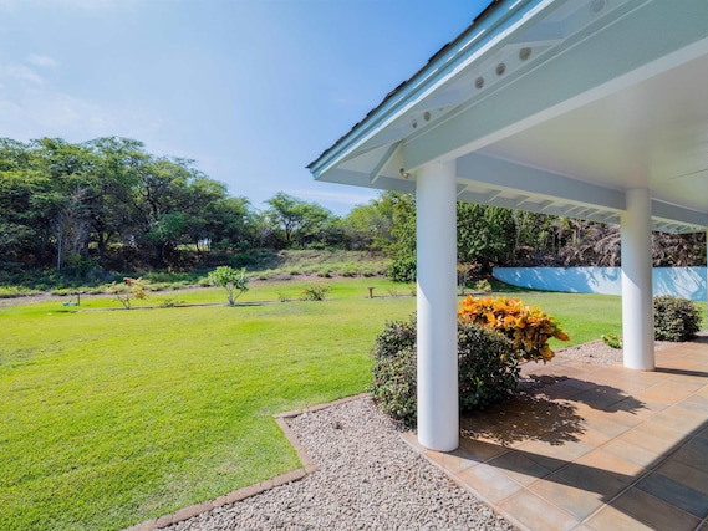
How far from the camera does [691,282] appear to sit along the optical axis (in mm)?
14264

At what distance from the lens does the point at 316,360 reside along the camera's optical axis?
5437mm

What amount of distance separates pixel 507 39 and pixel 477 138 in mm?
729

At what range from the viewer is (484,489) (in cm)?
222

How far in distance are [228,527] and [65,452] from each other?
201 centimetres

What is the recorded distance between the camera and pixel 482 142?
212cm

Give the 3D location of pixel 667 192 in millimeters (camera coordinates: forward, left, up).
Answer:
(4766, -4646, 1087)

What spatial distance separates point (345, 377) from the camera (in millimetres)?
4619

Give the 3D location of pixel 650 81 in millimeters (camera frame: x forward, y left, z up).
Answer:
(1965, -1811, 1127)

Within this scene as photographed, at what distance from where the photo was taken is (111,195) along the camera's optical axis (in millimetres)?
23699

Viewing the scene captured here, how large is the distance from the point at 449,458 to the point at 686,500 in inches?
58.6

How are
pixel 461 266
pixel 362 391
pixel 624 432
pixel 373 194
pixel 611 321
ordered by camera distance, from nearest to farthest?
pixel 624 432 < pixel 362 391 < pixel 611 321 < pixel 461 266 < pixel 373 194

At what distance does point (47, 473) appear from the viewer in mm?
2490

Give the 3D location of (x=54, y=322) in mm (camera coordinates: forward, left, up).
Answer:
(8668, 8412, -1608)

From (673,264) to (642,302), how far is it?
1631 centimetres

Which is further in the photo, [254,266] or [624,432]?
[254,266]

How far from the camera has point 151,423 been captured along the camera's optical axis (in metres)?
3.28

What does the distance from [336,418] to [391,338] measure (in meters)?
1.05

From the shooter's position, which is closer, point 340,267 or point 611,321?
point 611,321

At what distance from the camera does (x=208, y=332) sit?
7.56m

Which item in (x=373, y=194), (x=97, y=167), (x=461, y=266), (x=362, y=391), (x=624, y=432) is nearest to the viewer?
(x=624, y=432)

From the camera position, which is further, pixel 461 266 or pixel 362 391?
pixel 461 266

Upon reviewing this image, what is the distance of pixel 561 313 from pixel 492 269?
486 inches
